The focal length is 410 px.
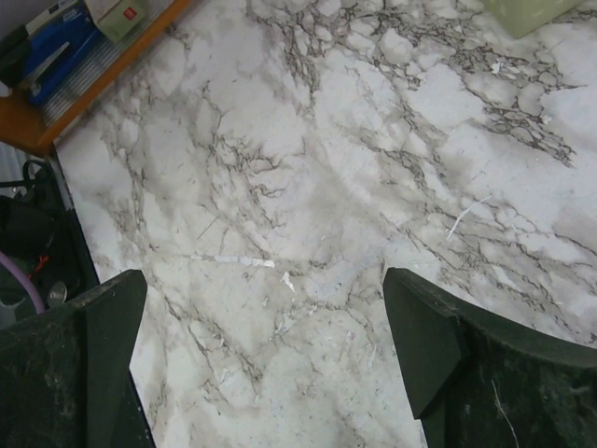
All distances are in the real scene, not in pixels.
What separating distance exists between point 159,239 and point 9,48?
36.8 centimetres

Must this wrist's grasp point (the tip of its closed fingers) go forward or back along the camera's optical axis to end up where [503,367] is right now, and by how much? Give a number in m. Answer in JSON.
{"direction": "back", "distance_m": 0.075}

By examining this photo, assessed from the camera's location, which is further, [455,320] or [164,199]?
[164,199]

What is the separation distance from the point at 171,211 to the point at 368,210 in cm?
20.2

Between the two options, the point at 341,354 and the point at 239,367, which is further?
the point at 239,367

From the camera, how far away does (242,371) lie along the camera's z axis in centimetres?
31.8

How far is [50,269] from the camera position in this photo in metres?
0.45

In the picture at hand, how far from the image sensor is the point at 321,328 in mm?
300

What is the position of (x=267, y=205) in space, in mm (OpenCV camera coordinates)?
(-28, -16, 353)

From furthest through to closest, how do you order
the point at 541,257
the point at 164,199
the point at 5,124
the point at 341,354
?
the point at 5,124 → the point at 164,199 → the point at 341,354 → the point at 541,257

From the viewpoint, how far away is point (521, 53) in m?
0.30

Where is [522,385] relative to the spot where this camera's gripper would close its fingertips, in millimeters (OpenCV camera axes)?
(50, 8, -81)

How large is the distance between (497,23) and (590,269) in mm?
192

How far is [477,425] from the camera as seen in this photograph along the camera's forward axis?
8.3 centimetres

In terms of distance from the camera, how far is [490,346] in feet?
0.26

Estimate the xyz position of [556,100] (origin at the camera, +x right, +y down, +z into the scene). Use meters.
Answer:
(0.174, -0.083, 0.277)

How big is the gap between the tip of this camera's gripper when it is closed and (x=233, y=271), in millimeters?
205

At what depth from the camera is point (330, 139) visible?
1.130 ft

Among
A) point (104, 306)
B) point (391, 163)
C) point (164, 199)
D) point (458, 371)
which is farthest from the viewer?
point (164, 199)

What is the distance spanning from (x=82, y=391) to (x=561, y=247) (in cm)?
26.5

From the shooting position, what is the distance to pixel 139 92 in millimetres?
479

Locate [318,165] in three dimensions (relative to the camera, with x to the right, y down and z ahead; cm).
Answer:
(1.6, -4.9, 34.2)

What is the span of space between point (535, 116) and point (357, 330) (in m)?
0.19

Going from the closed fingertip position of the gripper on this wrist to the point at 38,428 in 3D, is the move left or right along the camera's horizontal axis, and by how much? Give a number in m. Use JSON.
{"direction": "left", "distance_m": 0.041}

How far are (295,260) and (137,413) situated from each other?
0.644 ft

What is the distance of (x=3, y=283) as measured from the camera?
48.5 cm

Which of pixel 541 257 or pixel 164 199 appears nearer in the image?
pixel 541 257
